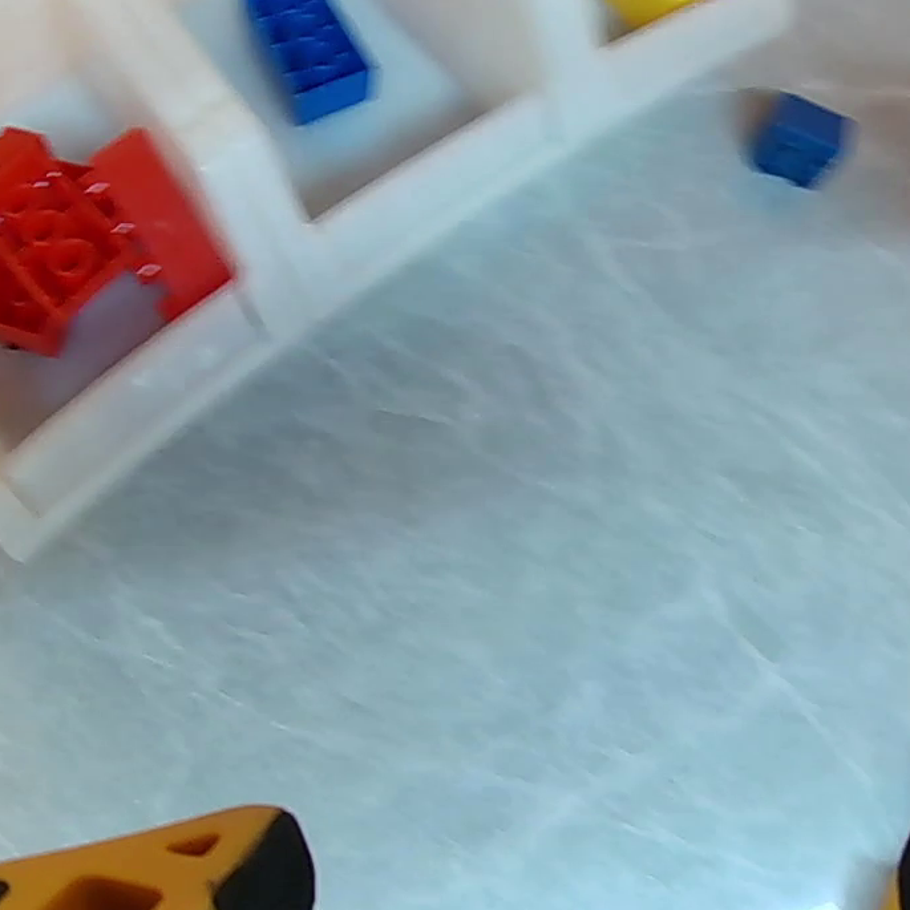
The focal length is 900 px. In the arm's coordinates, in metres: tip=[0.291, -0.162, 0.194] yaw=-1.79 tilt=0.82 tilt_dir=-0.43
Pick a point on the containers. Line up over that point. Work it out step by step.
Containers: at (404, 222)
Where the gripper would land: (405, 734)
Gap right in the image ≈ -0.010 m
Gap up in the image ≈ 0.156 m
Image right, in the arm's axes = (cos(yaw), sin(yaw)) = (cos(-1.79), sin(-1.79)) = (-0.217, -0.976)
Image up, in the arm's axes = (-sin(yaw), cos(yaw)) = (0.976, -0.217)
Move = gap right · image right + gap up · image up = -0.010 · (-0.217, -0.976) + 0.156 · (0.976, -0.217) = (0.154, -0.024) m
Goal = tip + move = (0.291, -0.162) + (0.154, -0.024) = (0.445, -0.186) m
Length of the move = √(0.154² + (-0.024)²) = 0.156 m
Lined up to begin with (within 0.02 m)? 0.156 ≥ 0.02, so no
